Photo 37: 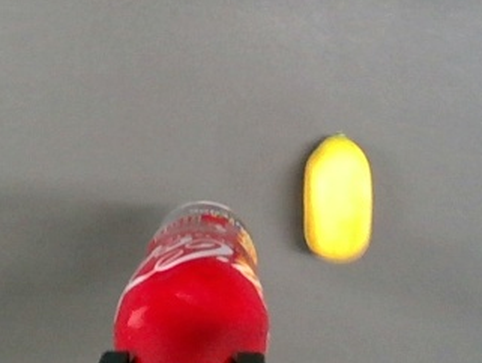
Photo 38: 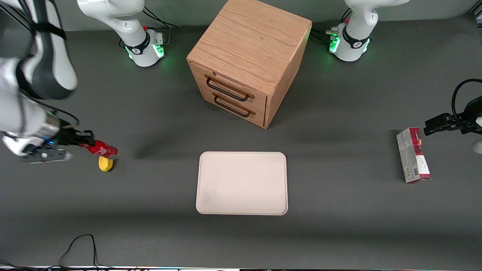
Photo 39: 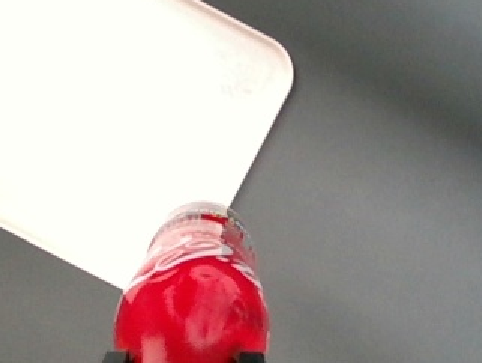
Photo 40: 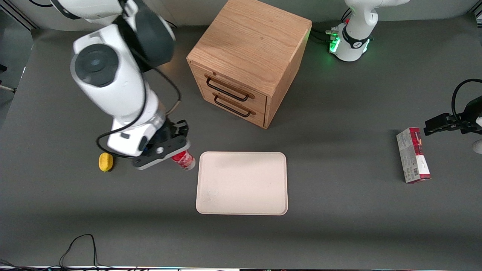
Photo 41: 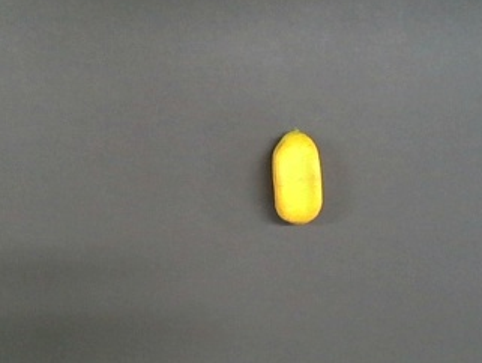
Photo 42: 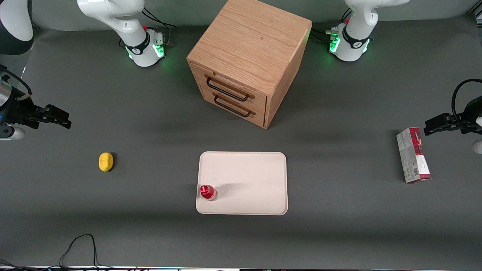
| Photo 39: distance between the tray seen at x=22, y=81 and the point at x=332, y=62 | 11.3 inches |
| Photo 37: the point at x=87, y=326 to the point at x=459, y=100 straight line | 13.1 inches |
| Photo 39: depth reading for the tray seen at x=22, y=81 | 20.7 inches |
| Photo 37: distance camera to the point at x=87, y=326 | 17.8 inches |
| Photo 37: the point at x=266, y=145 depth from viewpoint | 17.0 inches |
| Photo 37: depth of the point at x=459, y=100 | 17.1 inches |
